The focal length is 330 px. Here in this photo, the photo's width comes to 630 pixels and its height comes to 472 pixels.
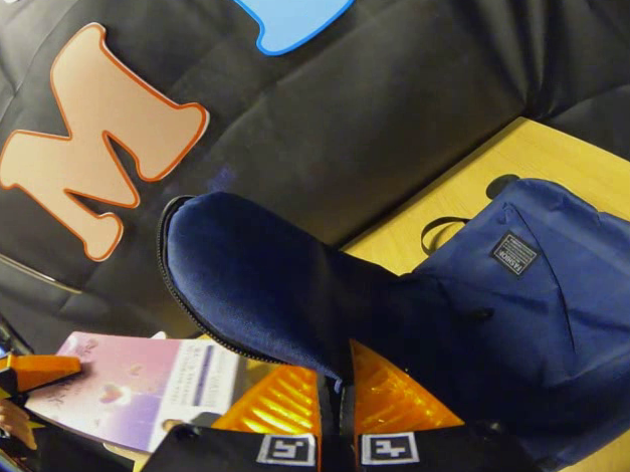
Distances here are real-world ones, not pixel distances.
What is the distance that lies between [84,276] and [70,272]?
4.2 cm

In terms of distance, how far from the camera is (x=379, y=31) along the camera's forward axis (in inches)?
13.65

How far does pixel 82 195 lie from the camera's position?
44.8cm

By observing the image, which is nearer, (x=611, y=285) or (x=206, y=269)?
(x=206, y=269)

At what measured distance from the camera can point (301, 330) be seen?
0.12 metres

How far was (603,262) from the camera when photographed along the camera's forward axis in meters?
0.19

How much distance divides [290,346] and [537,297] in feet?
0.72

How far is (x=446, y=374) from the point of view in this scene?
8.21 inches

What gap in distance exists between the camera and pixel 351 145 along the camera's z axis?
453mm

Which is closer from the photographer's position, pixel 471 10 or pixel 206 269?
pixel 206 269

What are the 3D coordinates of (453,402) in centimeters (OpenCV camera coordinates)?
(9.5, 13.7, 18.8)

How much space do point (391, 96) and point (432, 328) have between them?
13.86 inches

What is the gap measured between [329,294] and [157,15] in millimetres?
468

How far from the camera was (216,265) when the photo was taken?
11.8cm

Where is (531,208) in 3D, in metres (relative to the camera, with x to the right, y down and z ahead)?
(0.214, -0.027, 0.270)

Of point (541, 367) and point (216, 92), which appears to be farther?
point (216, 92)

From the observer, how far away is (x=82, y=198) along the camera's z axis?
0.45 metres
